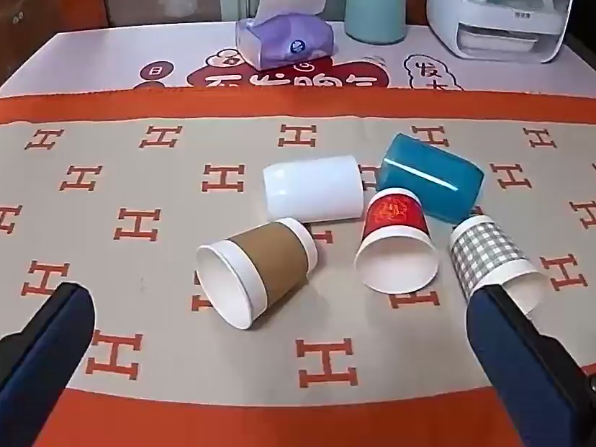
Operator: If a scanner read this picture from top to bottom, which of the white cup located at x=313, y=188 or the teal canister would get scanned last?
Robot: The white cup.
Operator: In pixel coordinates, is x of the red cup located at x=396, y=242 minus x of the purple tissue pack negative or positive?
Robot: Positive.
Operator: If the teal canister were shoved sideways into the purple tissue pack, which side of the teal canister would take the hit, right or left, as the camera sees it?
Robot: Left.
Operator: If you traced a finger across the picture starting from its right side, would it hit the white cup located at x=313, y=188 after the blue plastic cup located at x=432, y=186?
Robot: Yes.
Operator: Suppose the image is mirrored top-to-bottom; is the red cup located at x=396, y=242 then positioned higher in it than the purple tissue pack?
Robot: Yes.
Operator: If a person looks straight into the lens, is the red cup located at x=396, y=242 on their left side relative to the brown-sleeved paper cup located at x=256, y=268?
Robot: Yes.
